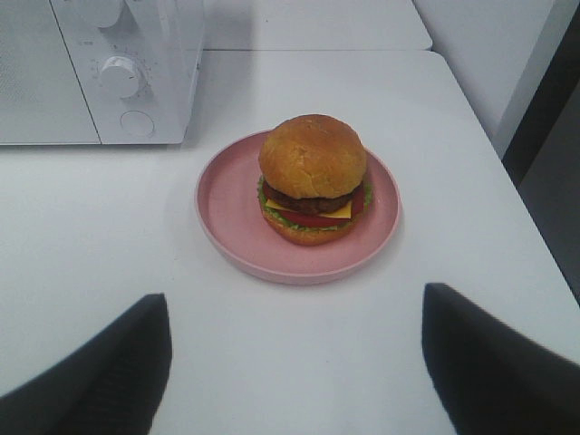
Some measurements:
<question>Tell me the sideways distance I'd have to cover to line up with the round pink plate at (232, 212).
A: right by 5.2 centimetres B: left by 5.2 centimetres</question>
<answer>B</answer>
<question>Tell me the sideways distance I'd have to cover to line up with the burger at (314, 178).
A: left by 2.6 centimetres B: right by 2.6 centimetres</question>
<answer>B</answer>
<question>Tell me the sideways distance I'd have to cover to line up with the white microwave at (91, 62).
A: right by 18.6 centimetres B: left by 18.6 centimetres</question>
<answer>B</answer>
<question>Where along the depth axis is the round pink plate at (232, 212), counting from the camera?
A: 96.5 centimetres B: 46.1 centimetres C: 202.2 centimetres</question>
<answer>B</answer>
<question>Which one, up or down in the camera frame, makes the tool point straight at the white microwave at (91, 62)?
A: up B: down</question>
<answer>A</answer>
